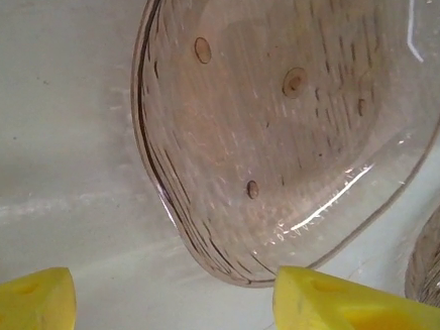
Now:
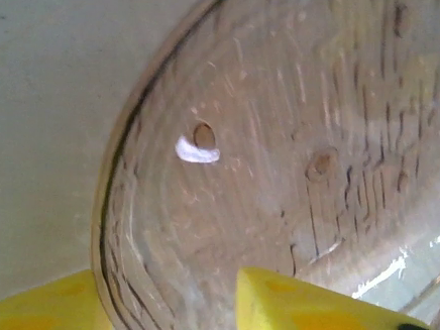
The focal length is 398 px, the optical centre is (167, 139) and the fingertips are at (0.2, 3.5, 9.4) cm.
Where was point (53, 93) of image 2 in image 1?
[97, 5]
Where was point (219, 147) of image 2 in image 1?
[214, 59]
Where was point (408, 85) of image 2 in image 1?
[353, 19]
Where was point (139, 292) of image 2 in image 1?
[165, 169]
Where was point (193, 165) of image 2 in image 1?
[196, 72]
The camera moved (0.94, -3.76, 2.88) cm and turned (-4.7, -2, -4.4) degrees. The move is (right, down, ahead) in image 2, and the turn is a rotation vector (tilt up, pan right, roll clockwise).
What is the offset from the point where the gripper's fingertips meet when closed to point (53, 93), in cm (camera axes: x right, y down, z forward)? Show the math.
Same point in image 1: (97, 5)
Lens distortion: small
With the camera's turn undone = (97, 5) rotated by (4.7, 2, 4.4) degrees = (121, -36)
Disparity in y = -36 - 93 = -129 px
Pixels from centre = -36 - 139 = -175 px
Depth = (focal length * move down - pixels from centre * move ahead) / disparity = (398 * (-3.76) - (-175) * 2.88) / (-129) = (-1496.48 - (-504)) / (-129) = -992.48 / (-129) = 7.7 cm
Right of the camera = (x - centre x) * depth / focal length = (53 - 167) * 7.7 / 398 = -2.2 cm
Down from the camera = (y - centre y) * depth / focal length = (93 - 139) * 7.7 / 398 = -0.9 cm
Offset = (right, down, depth) - fingertips = (-2.2, -0.9, 7.7) - (0.2, 3.5, 9.4) = (-2.4, -4.4, -1.7) cm
Would the fingertips close on that exact spot? no
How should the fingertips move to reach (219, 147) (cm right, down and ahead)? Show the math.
Same point in image 1: (214, 59)
Lens distortion: small
With the camera's turn undone = (214, 59) rotated by (4.7, 2, 4.4) degrees = (237, 28)
Disparity in y = 28 - 147 = -119 px
Pixels from centre = 28 - 139 = -111 px
Depth = (focal length * move down - pixels from centre * move ahead) / disparity = (398 * (-3.76) - (-111) * 2.88) / (-119) = (-1496.48 - (-319.68)) / (-119) = -1176.8 / (-119) = 9.9 cm
Right of the camera = (x - centre x) * depth / focal length = (219 - 167) * 9.9 / 398 = 1.3 cm
Down from the camera = (y - centre y) * depth / focal length = (147 - 139) * 9.9 / 398 = 0.2 cm
Offset = (right, down, depth) - fingertips = (1.3, 0.2, 9.9) - (0.2, 3.5, 9.4) = (1.1, -3.3, 0.5) cm
Would the fingertips close on that exact spot? no
